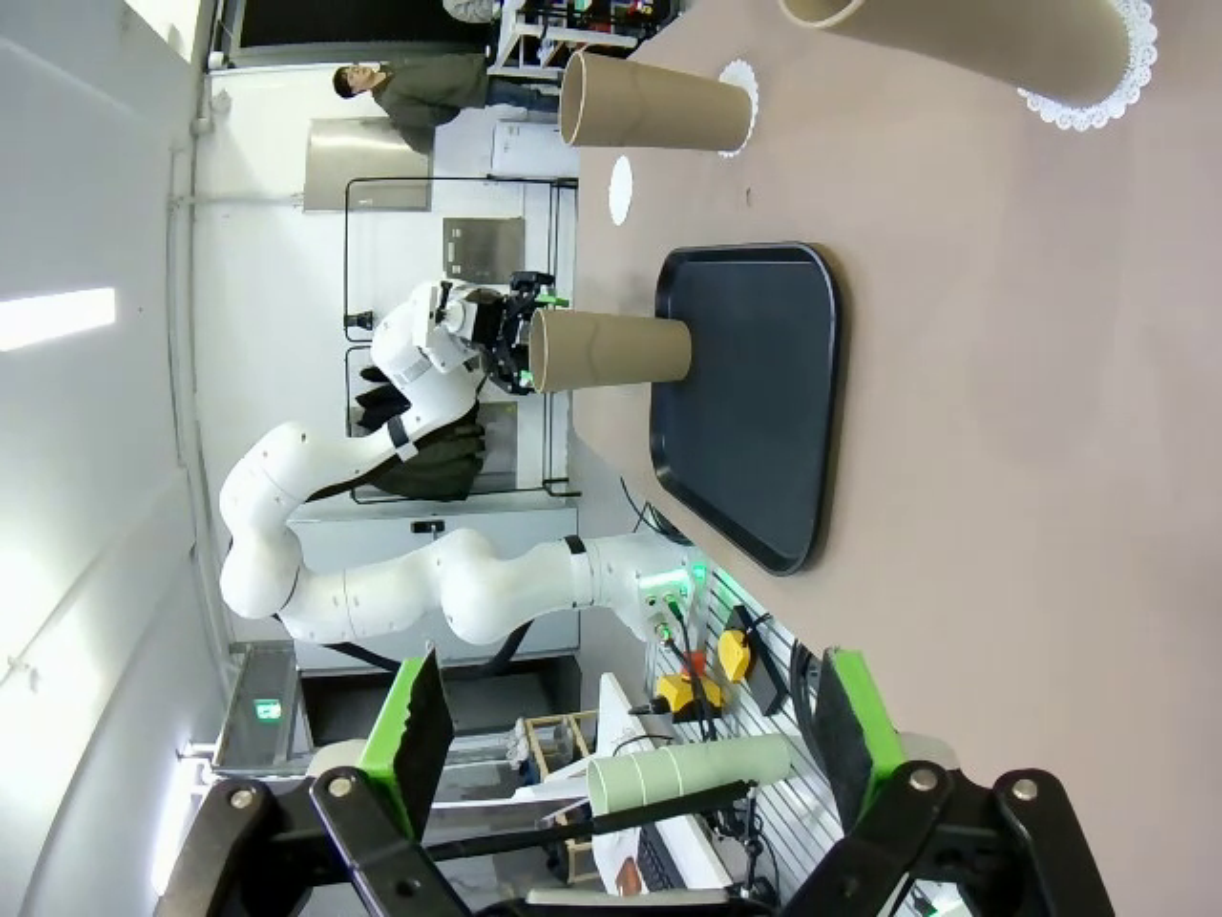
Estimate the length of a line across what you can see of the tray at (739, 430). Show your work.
Physical size ≈ 26.3 cm
Opposite edges: (737, 545), (752, 245)
Apparent size = √((752 - 737)² + (545 - 245)²) = 300 px
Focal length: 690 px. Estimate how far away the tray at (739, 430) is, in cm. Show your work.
Distance = focal length · physical size / apparent size = 690 · 26.3 / 300 = 60.5 cm
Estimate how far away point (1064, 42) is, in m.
0.198
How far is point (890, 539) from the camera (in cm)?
43.0
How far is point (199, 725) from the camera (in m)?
3.379
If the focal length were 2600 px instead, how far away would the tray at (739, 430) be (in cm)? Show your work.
Distance = focal length · physical size / apparent size = 2600 · 26.3 / 300 = 227.9 cm
